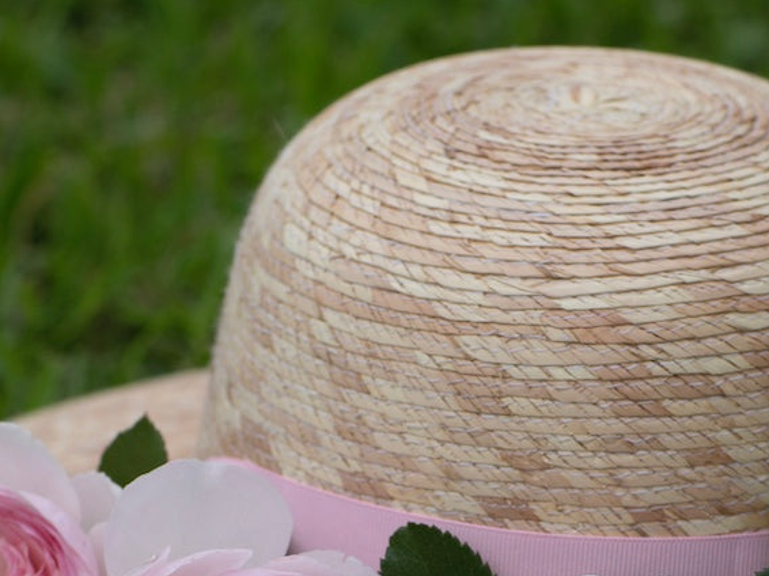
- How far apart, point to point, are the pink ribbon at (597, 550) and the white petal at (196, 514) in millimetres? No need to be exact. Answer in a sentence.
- I'd say 97 mm.
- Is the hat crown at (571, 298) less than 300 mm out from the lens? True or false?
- False.
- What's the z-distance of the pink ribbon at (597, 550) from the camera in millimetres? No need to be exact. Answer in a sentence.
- It's roughly 656 mm from the lens.
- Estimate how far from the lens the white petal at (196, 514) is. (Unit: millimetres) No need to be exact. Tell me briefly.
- About 644 mm.
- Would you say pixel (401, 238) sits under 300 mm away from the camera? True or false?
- False.
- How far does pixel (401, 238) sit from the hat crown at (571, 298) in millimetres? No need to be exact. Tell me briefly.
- About 46 mm.
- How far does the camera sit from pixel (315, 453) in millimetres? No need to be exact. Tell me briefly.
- Roughly 678 mm from the viewpoint.
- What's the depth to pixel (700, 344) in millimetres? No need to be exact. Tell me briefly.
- 649 mm.
